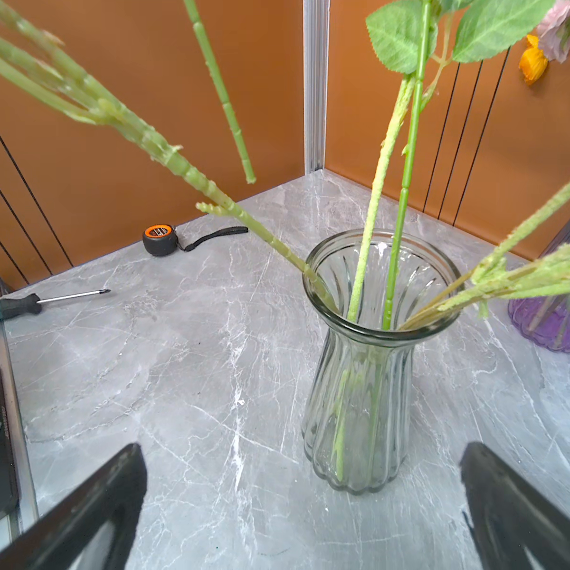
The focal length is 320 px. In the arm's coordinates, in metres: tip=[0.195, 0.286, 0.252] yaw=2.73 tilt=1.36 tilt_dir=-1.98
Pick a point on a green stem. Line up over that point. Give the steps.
Green stem: pixel (404, 191)
Where the gripper would land: below the image
Error right in the image: about 0.067 m
Error up in the image: about 0.145 m
Image right, in the arm's axes = (cos(yaw), sin(yaw)) = (cos(2.73), sin(2.73)) = (-0.916, 0.400)
Image up, in the arm's axes = (-sin(yaw), cos(yaw)) = (-0.400, -0.916)
Move = error right * image right + error up * image up = 0.067 * (-0.916, 0.400) + 0.145 * (-0.400, -0.916) = (-0.119, -0.106) m
New position = tip + move = (0.195, 0.286) + (-0.119, -0.106) = (0.076, 0.180) m
Distance to move = sqrt((-0.119)^2 + (-0.106)^2) = 0.159 m
Already lined up (within 0.02 m)? 0.159 >= 0.02, so no
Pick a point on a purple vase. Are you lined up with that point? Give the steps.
Purple vase: pixel (565, 321)
Where the gripper would land: below the image
Error right in the image: about 0.321 m
Error up in the image: about 0.225 m
Image right, in the arm's axes = (cos(yaw), sin(yaw)) = (cos(2.73), sin(2.73)) = (-0.916, 0.400)
Image up, in the arm's axes = (-sin(yaw), cos(yaw)) = (-0.400, -0.916)
Move = error right * image right + error up * image up = 0.321 * (-0.916, 0.400) + 0.225 * (-0.400, -0.916) = (-0.384, -0.078) m
New position = tip + move = (0.195, 0.286) + (-0.384, -0.078) = (-0.189, 0.208) m
Distance to move = sqrt((-0.384)^2 + (-0.078)^2) = 0.392 m
Lined up (within 0.02 m)? 0.392 >= 0.02, so no
